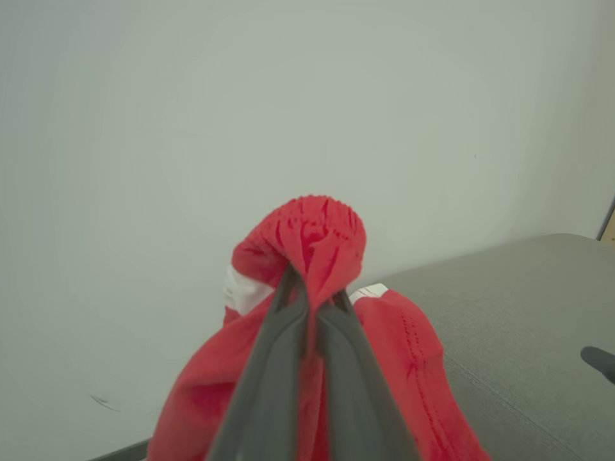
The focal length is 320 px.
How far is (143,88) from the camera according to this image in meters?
0.352

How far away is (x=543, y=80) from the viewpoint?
0.712 m

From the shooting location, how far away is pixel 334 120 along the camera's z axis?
49.2cm

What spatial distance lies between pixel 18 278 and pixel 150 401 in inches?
11.70

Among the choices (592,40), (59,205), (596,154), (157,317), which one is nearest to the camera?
(59,205)

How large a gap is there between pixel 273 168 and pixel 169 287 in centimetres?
23.6

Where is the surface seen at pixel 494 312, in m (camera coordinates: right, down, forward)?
(0.311, 0.137, 0.511)

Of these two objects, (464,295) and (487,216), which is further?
(487,216)

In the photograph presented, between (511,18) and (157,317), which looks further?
(511,18)

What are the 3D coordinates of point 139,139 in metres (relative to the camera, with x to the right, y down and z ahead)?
(-0.202, -0.110, 0.374)

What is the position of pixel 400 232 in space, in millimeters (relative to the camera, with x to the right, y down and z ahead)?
(204, 5, 686)

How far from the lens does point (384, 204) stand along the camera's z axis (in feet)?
2.058

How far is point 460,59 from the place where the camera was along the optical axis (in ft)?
1.839

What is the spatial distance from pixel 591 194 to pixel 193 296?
146.9 centimetres

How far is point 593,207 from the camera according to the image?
1.225m

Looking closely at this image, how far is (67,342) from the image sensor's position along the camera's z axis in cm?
42.8

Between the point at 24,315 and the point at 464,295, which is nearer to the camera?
the point at 24,315

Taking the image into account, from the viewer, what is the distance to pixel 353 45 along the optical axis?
452 mm

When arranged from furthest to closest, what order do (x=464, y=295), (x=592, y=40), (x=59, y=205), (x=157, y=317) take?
(x=592, y=40) > (x=464, y=295) > (x=157, y=317) > (x=59, y=205)

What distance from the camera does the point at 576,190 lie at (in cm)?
106.0

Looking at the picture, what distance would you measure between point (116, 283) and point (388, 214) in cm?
49.1

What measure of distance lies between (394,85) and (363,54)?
0.085 metres

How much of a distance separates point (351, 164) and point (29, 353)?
0.542 metres
